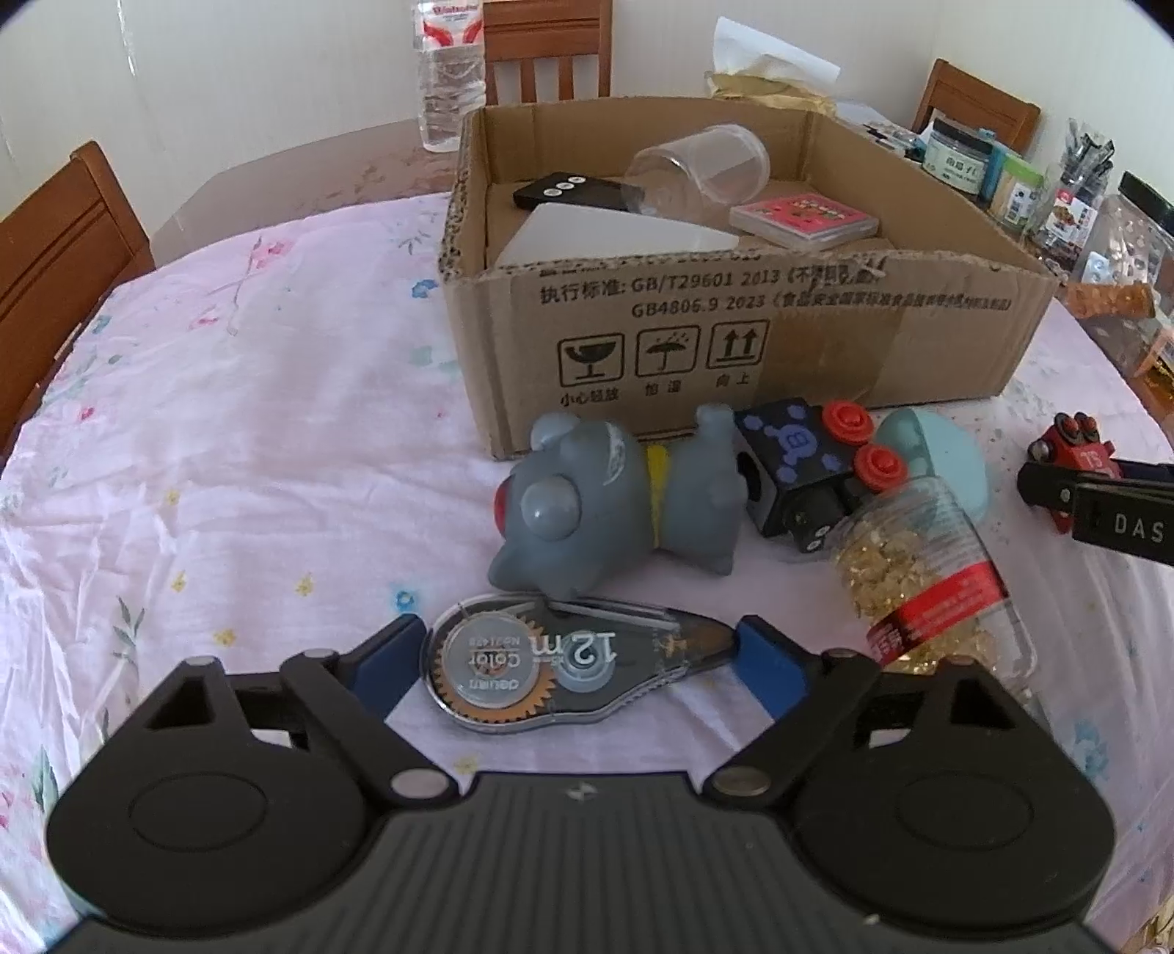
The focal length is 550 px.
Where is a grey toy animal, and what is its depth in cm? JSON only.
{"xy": [593, 501], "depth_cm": 13.8}
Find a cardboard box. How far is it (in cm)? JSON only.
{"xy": [931, 310], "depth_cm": 16.2}
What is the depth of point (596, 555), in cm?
13.9
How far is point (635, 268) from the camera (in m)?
0.137
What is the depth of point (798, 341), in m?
0.167
